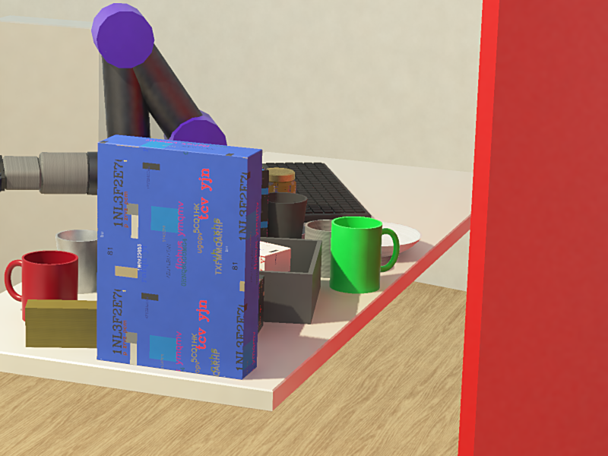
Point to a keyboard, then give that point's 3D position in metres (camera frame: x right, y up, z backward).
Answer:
(322,191), at (0.034, 0.067, -3.440)

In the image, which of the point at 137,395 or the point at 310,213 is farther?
the point at 137,395

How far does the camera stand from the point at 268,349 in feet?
8.41

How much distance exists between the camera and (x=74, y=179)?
2920 mm

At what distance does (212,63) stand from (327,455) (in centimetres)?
220.0

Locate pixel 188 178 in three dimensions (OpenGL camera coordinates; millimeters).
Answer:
(-149, 64, -2393)

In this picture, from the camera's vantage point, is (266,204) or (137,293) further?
(266,204)

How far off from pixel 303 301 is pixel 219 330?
274 mm

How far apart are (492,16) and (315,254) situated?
2.248ft

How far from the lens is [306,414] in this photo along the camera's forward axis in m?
4.88

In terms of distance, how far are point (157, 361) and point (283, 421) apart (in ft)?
7.84

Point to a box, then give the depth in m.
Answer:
(178, 255), 2.421 m

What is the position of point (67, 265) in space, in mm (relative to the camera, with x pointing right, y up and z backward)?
(-334, -53, -2626)

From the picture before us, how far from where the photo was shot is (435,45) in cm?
597.1

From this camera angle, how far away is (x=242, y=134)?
21.118ft

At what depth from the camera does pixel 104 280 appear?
8.084 feet

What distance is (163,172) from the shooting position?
2.40m

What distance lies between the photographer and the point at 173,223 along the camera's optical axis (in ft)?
7.92

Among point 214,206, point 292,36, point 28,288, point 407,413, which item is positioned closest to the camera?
point 214,206
